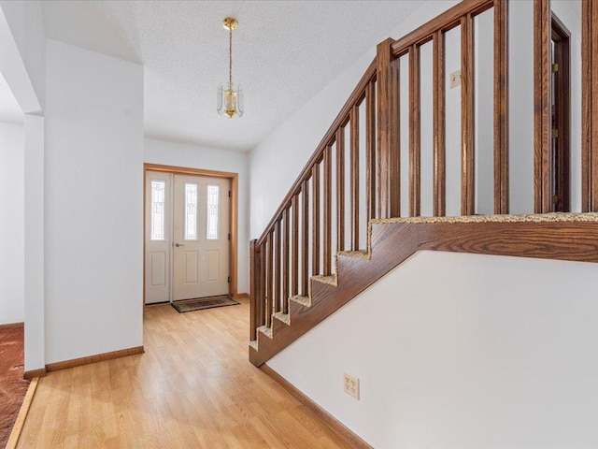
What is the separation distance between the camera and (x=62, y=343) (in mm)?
2508

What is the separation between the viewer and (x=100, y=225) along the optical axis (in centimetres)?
265

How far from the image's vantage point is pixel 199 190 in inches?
200

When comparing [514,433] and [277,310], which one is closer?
[514,433]

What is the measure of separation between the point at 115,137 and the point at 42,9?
3.03 ft

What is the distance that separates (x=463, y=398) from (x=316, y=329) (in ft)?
2.96

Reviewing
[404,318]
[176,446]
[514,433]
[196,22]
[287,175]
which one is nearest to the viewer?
[514,433]

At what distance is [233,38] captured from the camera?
242 centimetres

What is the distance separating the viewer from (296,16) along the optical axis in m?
2.21

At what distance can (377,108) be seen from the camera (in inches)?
56.7

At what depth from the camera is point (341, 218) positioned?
174cm

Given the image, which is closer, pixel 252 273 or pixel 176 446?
pixel 176 446

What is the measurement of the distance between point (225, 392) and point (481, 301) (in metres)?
1.81

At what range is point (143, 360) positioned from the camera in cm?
269

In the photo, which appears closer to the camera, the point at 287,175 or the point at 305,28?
the point at 305,28

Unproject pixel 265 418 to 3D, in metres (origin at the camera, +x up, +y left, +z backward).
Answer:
(-1.15, 0.20, -1.90)

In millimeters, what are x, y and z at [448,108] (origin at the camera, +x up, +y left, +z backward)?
(752, -964, -2059)

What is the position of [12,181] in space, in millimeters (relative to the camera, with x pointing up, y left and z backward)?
(482, 3249, -3611)

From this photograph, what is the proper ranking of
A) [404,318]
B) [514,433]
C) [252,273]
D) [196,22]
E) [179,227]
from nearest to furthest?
[514,433] → [404,318] → [196,22] → [252,273] → [179,227]

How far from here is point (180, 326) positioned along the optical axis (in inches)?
143

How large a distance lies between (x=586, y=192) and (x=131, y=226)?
2955 mm

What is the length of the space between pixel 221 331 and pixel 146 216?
2.22 metres

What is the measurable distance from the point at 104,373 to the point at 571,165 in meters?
3.58
